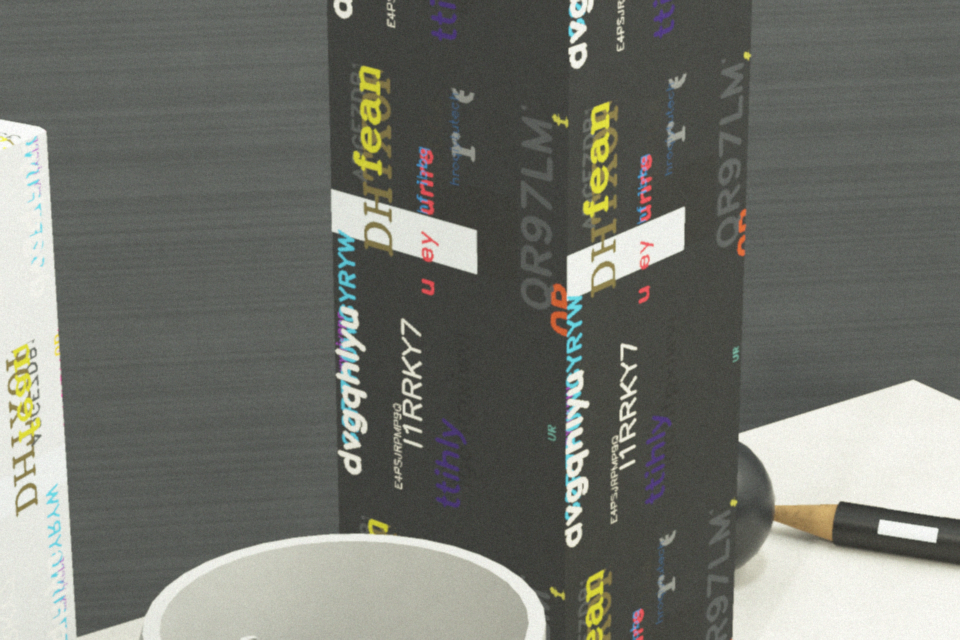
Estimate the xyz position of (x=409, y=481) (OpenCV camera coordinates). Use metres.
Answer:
(-0.017, 0.038, 0.701)

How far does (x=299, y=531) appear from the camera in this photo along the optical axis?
3.629 ft

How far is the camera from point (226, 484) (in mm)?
1095

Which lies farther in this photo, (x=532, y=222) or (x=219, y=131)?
(x=219, y=131)

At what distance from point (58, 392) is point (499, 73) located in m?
0.157

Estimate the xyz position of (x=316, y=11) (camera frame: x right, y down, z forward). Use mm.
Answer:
(-57, -107, 1034)

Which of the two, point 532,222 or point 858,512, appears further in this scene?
point 858,512

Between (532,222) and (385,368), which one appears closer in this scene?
(532,222)

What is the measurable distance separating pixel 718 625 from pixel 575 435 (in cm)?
9.1

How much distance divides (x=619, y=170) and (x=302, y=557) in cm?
13.2

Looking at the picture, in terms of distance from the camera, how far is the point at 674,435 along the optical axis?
0.697m

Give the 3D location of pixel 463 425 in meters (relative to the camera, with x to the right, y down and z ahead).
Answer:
(-0.004, 0.024, 0.684)

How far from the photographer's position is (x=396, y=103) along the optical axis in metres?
0.669

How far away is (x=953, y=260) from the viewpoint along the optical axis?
3.607 feet

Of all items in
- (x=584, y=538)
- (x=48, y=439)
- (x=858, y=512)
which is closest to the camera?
(x=48, y=439)

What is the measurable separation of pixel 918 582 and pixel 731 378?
0.118 meters

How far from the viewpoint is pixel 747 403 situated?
1.110 meters

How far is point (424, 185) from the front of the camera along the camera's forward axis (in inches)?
26.39

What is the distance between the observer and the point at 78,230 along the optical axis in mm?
1053

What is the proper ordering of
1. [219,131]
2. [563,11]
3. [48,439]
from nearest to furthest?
1. [48,439]
2. [563,11]
3. [219,131]

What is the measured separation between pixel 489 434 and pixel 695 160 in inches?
3.08

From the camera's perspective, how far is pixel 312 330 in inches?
42.42

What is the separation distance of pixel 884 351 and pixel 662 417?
0.432m
